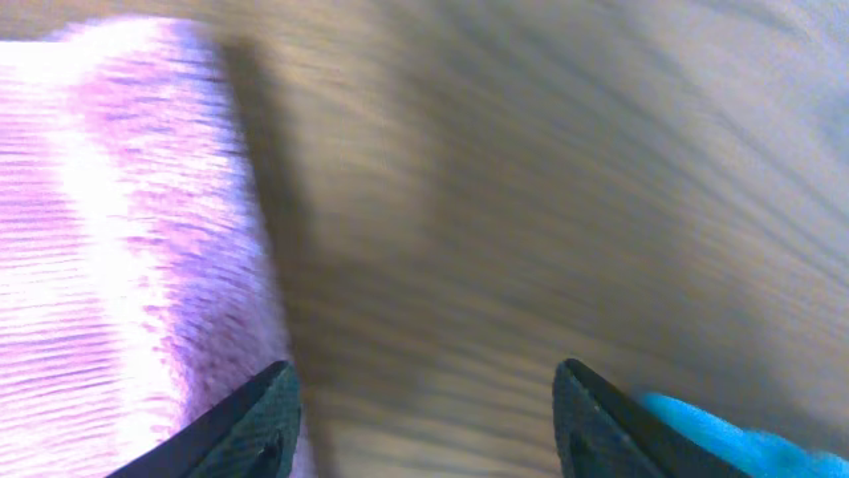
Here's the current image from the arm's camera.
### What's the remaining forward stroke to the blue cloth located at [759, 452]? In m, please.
0.033

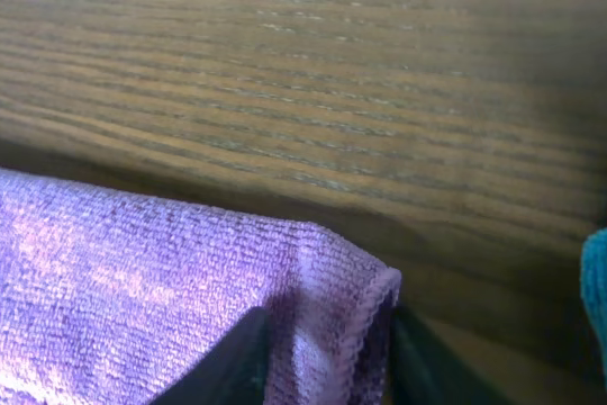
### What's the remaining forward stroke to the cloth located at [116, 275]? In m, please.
0.012

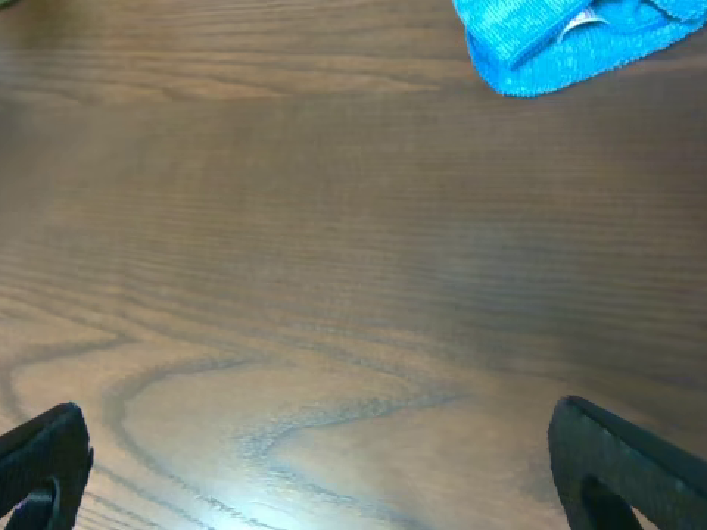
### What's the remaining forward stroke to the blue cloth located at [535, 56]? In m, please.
0.215

